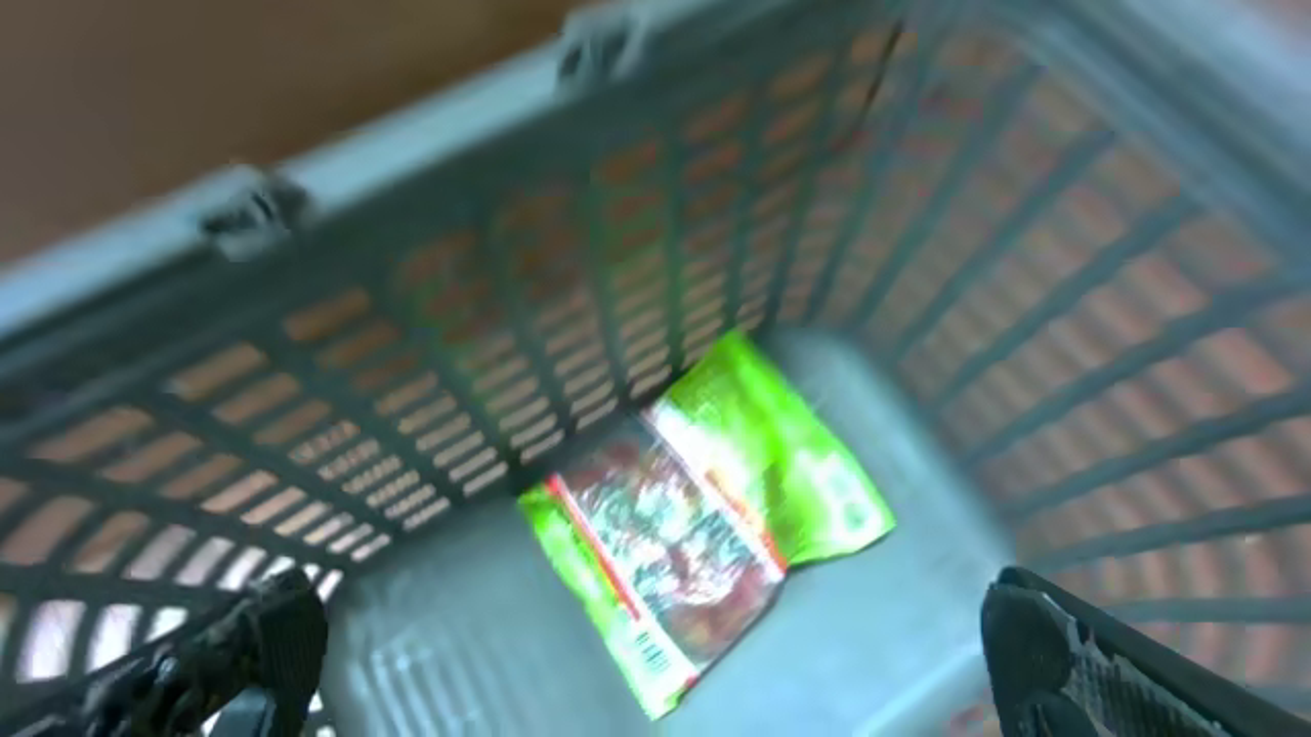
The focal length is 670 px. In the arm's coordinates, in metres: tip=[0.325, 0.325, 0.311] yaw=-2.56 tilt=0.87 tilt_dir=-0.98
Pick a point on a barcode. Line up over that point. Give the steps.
Barcode: at (652, 654)
Spot straight below the gripper: (658, 645)
Offset right in the picture ≈ -0.003 m
Offset up in the picture ≈ -0.004 m
Picture right, in the arm's axes = (cos(yaw), sin(yaw)) = (cos(-2.56), sin(-2.56)) = (-0.836, -0.549)
Picture up, in the arm's axes = (-sin(yaw), cos(yaw)) = (0.549, -0.836)
Move = offset right * picture right + offset up * picture up = -0.003 * (-0.836, -0.549) + (-0.004) * (0.549, -0.836) = (0.000, 0.005) m
New position = tip + move = (0.325, 0.325) + (0.000, 0.005) = (0.325, 0.330) m
Distance to move = sqrt(0.000^2 + 0.005^2) = 0.005 m
Lined up already (within 0.02 m)? 0.005 < 0.02, so yes
